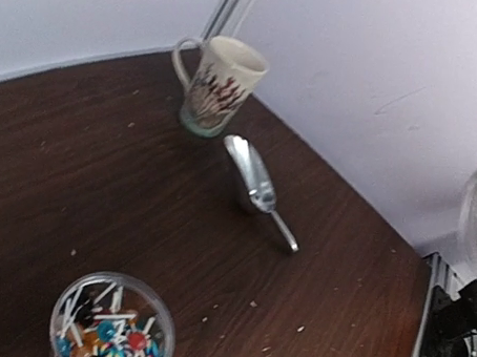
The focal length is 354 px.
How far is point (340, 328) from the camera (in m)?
0.442
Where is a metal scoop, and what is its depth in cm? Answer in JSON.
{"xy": [253, 181], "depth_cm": 46.3}
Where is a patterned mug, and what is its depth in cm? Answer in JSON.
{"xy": [215, 83], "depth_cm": 47.3}
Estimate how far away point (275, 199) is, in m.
0.542
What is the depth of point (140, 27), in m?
0.584
